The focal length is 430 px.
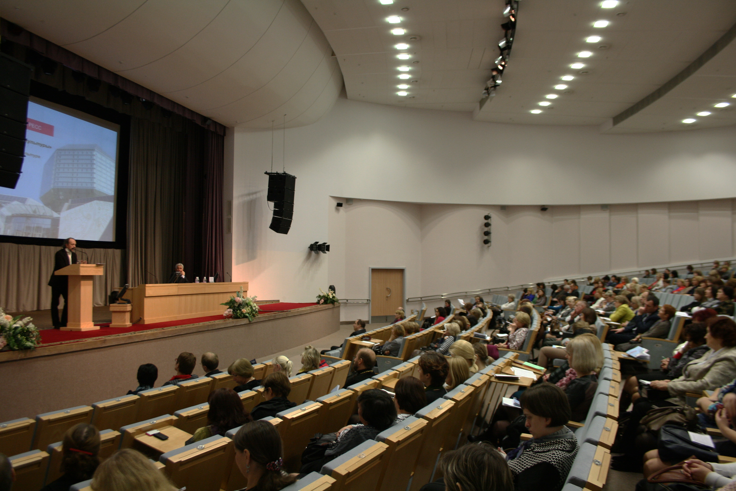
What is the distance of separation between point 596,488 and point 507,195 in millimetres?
13111

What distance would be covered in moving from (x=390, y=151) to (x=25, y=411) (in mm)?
10662

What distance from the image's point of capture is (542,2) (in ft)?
24.6

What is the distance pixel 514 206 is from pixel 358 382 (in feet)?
38.9

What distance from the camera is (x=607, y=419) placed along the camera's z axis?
2.17m

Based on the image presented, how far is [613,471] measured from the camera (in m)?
2.90

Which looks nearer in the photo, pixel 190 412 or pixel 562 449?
pixel 562 449

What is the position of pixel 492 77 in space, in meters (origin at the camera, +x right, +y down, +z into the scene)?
(3.01, -4.07, 10.52)

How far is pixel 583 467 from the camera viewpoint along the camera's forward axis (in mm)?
1631

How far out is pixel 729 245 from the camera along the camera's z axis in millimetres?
13477

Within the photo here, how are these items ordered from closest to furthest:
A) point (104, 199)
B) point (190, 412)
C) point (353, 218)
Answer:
point (190, 412) < point (104, 199) < point (353, 218)

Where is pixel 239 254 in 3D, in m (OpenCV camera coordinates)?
(-3.06, 0.22, 10.40)

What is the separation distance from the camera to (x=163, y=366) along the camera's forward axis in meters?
5.70

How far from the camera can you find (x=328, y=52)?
9.86 m

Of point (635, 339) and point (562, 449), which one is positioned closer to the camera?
point (562, 449)

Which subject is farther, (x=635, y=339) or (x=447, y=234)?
(x=447, y=234)

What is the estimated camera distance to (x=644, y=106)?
38.4 feet

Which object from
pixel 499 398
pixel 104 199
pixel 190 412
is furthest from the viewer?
pixel 104 199

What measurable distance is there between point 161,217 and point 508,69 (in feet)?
29.0

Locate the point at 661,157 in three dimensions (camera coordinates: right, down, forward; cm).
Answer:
(929, -277, 1377)

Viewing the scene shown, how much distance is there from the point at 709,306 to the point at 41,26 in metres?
9.71

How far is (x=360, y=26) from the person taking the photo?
845 cm

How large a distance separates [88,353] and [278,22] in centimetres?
614
